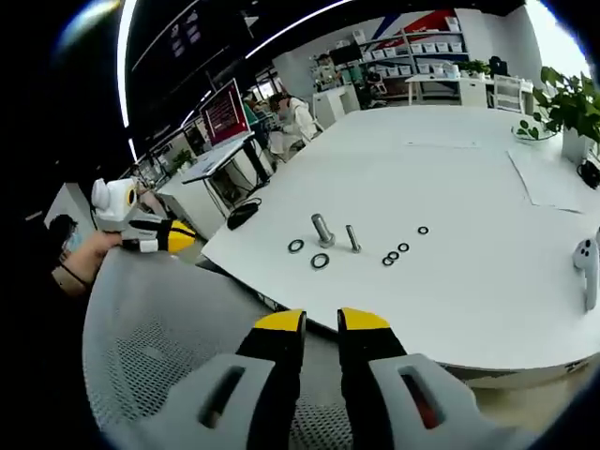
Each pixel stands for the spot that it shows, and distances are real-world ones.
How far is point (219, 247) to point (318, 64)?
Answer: 5673 mm
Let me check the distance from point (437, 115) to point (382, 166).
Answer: 535 mm
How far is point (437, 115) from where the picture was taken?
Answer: 687 mm
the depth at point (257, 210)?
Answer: 584 mm
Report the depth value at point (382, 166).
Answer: 515 mm
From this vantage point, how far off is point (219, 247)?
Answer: 520 mm
